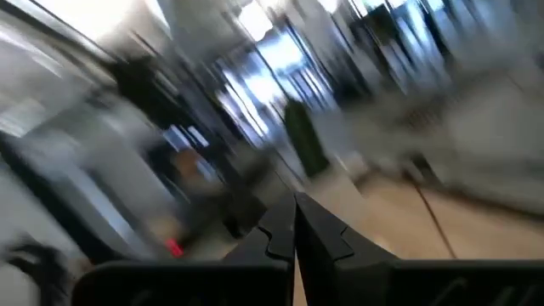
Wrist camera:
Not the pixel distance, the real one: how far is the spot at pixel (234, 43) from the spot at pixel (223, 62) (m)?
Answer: approximately 0.318 m
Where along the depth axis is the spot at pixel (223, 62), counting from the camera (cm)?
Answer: approximately 374.6 cm
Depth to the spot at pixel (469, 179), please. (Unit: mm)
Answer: approximately 1712 mm
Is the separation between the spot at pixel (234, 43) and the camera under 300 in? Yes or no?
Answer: yes
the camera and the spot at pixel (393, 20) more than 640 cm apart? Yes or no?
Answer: no
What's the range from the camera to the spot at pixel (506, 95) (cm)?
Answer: approximately 234.1 cm
